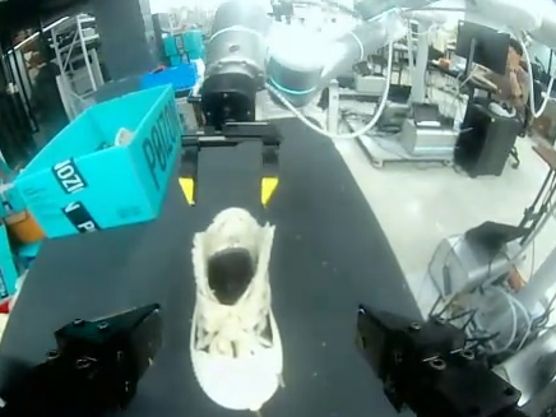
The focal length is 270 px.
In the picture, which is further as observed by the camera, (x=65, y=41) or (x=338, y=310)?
(x=65, y=41)

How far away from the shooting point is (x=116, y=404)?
0.051 m

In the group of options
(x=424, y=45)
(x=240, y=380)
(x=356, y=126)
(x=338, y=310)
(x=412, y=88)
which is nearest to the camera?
(x=240, y=380)

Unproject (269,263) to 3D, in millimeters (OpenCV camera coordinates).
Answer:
(-11, 77, 376)

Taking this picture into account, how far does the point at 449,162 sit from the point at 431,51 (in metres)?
0.895

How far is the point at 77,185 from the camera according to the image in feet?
1.211

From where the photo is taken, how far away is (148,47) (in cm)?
137.7

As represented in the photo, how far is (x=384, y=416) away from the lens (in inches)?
8.11

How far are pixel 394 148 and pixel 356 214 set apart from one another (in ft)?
5.560

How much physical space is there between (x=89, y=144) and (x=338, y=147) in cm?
180.6

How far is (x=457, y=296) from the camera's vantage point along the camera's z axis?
0.841 meters

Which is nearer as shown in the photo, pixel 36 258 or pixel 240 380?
pixel 240 380

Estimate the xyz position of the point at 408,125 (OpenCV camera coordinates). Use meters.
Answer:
(0.976, -0.613, 1.768)

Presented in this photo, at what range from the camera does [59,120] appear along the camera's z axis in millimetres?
2786

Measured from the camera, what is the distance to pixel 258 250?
279mm

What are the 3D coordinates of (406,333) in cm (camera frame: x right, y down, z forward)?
(4.2, 4.0, 7.3)

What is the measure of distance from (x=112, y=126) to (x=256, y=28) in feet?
1.859

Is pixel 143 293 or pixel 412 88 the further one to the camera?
pixel 412 88

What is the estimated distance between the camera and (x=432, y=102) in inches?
66.24

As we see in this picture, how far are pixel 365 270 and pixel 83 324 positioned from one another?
349 millimetres

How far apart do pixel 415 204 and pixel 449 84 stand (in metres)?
3.017

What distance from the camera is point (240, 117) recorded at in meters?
0.341

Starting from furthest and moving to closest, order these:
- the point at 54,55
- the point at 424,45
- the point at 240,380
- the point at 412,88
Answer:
the point at 54,55
the point at 412,88
the point at 424,45
the point at 240,380
